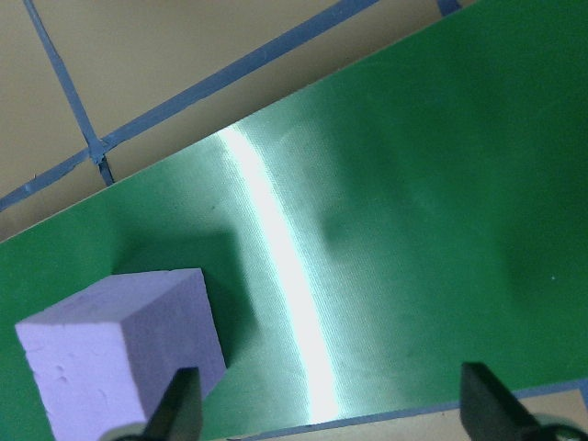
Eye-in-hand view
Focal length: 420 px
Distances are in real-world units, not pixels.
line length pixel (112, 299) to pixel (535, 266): 18 cm
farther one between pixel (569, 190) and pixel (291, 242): Pixel (291, 242)
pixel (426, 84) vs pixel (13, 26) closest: Pixel (426, 84)
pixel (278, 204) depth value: 19 cm
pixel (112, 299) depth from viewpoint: 19 cm
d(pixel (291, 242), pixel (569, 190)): 11 cm
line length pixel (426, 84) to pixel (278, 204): 8 cm
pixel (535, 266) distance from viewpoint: 17 cm
